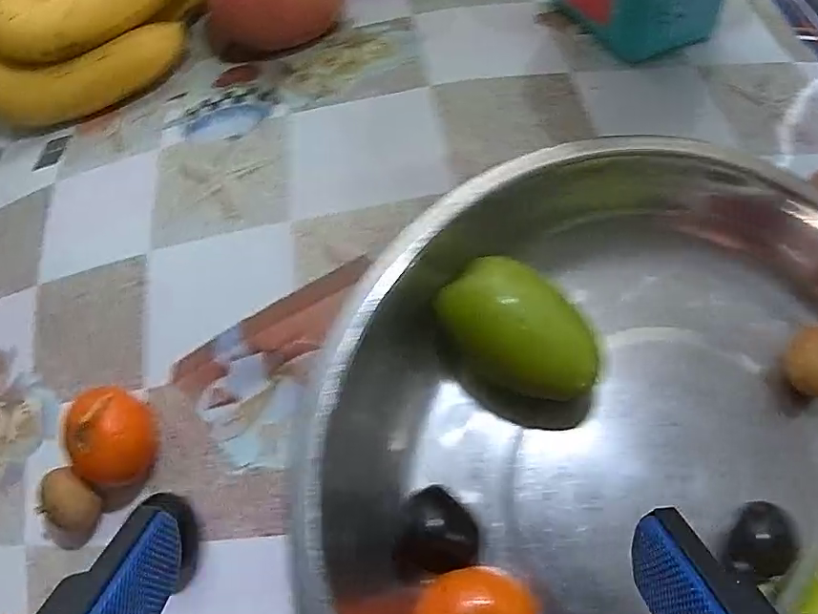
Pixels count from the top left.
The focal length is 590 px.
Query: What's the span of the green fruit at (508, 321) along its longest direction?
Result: 2.1 inches
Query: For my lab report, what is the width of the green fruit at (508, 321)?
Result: 1.4 inches
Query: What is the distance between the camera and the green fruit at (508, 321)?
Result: 6.8 inches
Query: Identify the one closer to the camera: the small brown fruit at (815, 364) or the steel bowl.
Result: the small brown fruit
